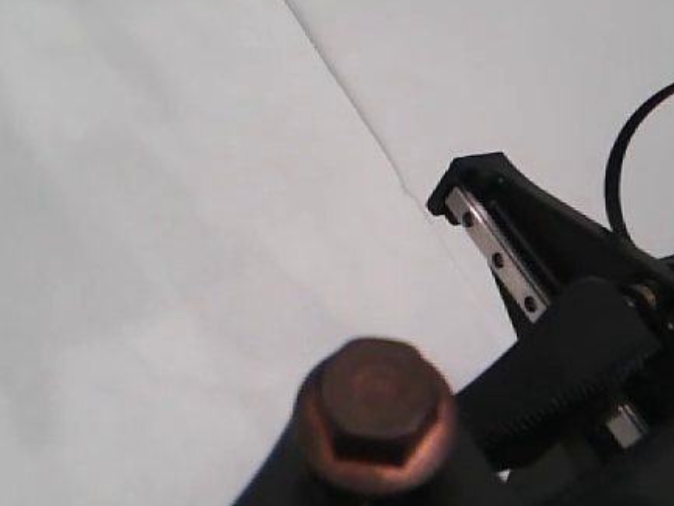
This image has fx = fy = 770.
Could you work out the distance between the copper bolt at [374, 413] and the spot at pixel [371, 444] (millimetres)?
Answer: 3 mm
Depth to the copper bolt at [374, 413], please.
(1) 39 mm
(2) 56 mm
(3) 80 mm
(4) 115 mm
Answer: 3
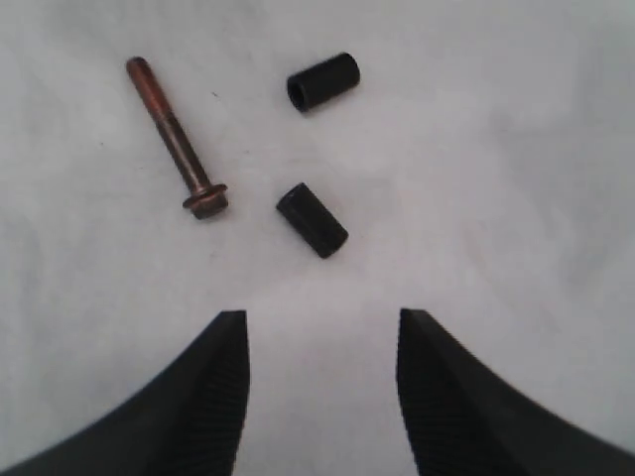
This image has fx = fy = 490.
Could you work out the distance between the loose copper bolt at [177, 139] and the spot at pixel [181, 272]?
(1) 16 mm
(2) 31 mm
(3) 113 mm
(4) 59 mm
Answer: 4
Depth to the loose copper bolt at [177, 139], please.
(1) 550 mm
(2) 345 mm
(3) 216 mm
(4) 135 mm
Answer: 3
